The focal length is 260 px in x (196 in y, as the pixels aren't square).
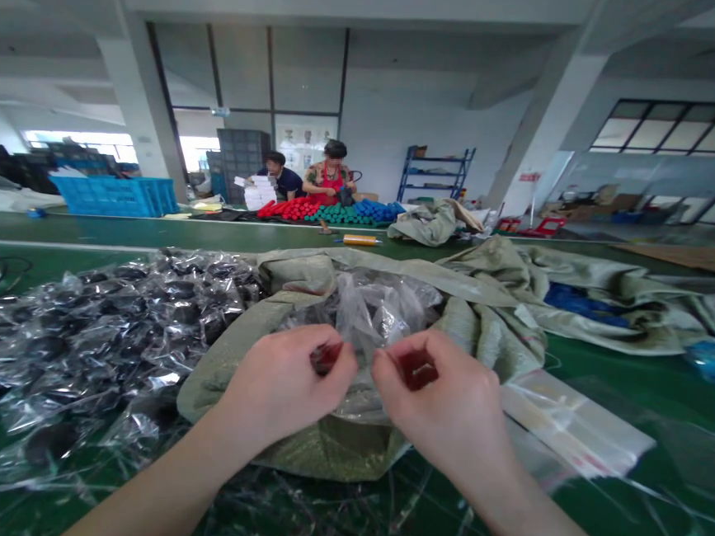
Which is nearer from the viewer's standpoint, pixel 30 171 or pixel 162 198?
pixel 162 198

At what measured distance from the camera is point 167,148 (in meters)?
3.862

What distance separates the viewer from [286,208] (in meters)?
1.866

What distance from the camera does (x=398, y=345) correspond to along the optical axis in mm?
203

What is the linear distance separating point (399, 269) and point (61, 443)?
61.7 centimetres

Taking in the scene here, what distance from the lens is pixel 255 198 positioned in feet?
6.772

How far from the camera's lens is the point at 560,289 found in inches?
35.36

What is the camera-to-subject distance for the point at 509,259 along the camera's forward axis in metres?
0.821

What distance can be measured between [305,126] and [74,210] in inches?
145.87

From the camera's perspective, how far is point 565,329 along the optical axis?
67.3cm

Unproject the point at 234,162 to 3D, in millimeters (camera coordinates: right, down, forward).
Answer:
(-3064, -3463, 6209)

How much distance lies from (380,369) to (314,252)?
0.428 metres

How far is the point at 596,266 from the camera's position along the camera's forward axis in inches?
34.00

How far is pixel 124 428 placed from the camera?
297 millimetres

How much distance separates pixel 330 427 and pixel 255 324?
22.0 centimetres

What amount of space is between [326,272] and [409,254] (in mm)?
929

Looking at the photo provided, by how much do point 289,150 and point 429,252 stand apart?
4023mm

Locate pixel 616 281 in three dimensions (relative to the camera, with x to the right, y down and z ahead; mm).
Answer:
(763, 58, 866)

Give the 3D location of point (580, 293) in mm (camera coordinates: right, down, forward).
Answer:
(687, 109, 890)
